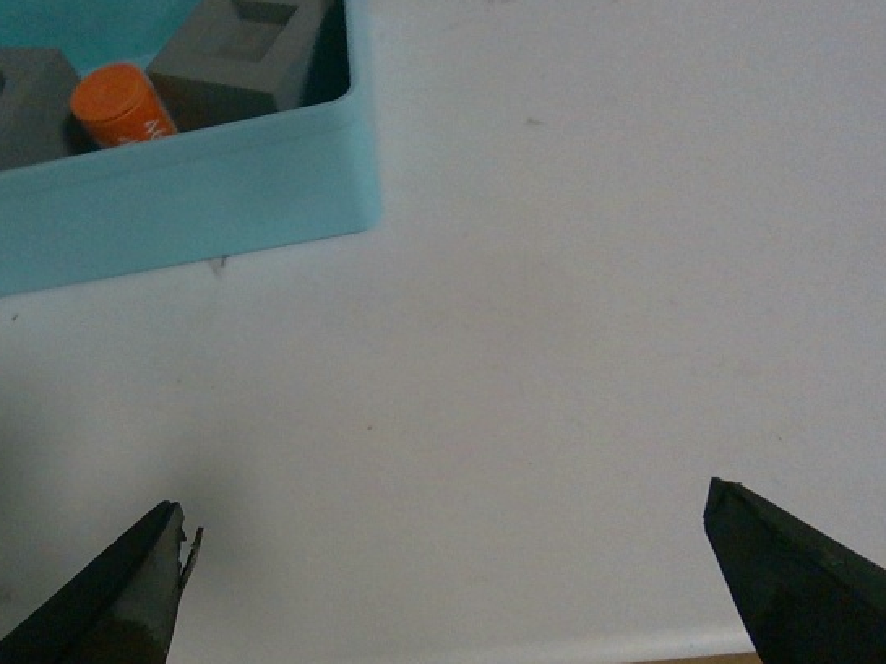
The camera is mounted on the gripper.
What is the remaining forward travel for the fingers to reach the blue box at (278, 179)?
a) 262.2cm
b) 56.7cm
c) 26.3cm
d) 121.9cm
c
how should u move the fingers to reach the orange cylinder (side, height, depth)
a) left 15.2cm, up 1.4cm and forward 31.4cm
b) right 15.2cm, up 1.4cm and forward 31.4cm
a
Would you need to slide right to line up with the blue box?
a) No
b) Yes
a
